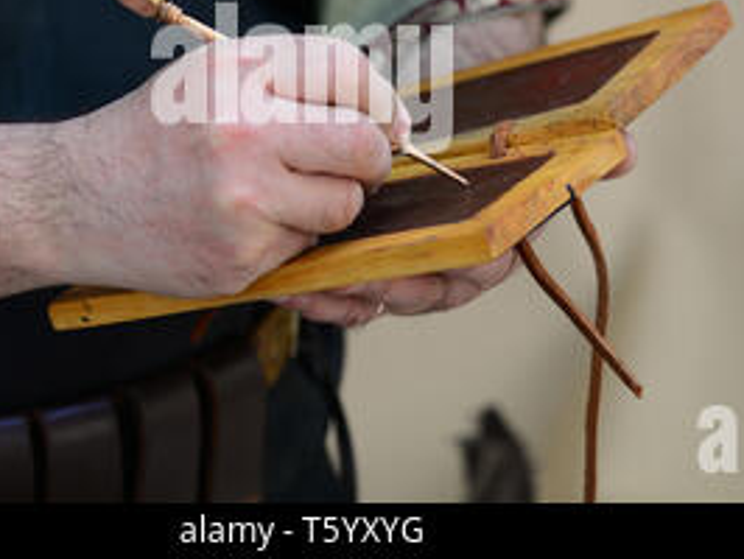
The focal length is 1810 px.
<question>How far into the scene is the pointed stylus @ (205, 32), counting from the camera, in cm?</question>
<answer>57.9 centimeters</answer>
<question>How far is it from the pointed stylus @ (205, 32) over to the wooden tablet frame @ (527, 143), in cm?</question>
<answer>11.5 centimeters</answer>
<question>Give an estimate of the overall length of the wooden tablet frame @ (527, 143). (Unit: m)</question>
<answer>0.238 meters</answer>
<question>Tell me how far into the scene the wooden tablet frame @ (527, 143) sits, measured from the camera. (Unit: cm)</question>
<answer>60.5 centimeters</answer>
